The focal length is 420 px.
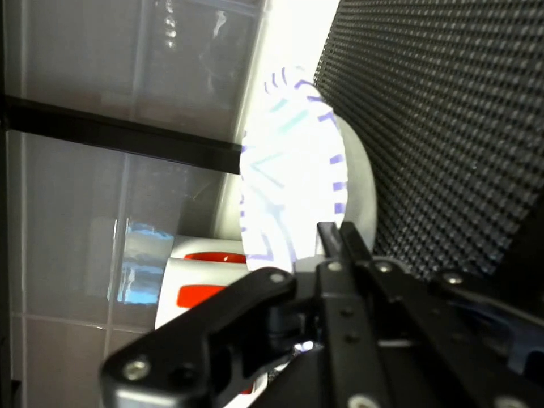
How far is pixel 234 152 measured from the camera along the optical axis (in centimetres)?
41.3

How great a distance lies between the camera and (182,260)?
0.344 m

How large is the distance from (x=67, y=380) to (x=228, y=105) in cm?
44.3

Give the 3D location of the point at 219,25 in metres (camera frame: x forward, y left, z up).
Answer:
(0.378, 0.048, 0.162)

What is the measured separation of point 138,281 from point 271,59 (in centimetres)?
29.7

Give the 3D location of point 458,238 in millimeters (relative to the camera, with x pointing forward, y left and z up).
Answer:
(158, -69, -13)

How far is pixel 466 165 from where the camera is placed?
162mm

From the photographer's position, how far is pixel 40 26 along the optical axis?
361 millimetres

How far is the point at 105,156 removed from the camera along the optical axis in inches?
16.32

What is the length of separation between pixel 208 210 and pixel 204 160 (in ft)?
0.208

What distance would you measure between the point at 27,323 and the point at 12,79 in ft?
0.996

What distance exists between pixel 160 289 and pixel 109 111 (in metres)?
0.222

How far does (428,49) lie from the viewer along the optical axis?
0.208m

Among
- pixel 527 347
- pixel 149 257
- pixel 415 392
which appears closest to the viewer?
pixel 415 392

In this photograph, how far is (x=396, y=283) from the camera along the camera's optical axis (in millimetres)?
118

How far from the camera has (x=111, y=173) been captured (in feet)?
1.392

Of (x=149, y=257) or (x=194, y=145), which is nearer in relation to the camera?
(x=194, y=145)

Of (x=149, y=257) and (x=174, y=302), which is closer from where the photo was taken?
(x=174, y=302)

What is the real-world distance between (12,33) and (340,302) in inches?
15.53

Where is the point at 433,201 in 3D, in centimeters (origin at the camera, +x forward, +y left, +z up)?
(17.7, -6.8, 0.1)

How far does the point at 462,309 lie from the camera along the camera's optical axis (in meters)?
0.115

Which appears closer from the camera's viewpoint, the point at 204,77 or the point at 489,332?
the point at 489,332

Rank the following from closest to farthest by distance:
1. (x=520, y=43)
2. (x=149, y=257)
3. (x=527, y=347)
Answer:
(x=527, y=347) < (x=520, y=43) < (x=149, y=257)
